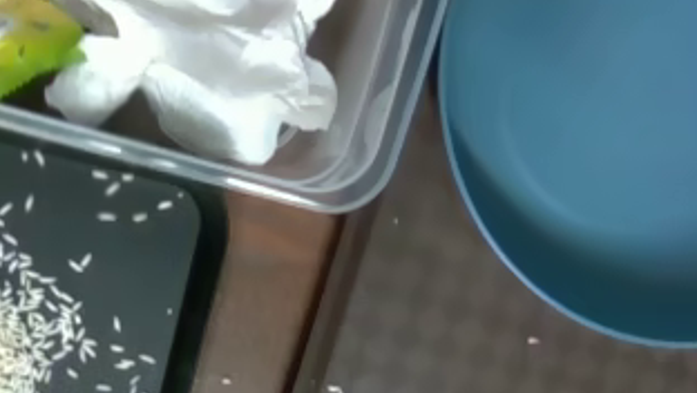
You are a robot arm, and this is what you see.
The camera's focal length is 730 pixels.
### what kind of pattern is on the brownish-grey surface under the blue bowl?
It has a faint checkered pattern of lighter and darker patches.

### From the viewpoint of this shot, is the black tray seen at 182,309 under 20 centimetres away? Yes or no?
no

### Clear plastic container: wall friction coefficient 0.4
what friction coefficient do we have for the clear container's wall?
It's 0.4

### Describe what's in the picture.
A top-down view of a clear plastic container holding crumpled white material, a blue bowl, and a black tray with scattered white grains, all on a brown surface.

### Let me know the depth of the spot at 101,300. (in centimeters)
29.3

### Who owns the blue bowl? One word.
Unknown

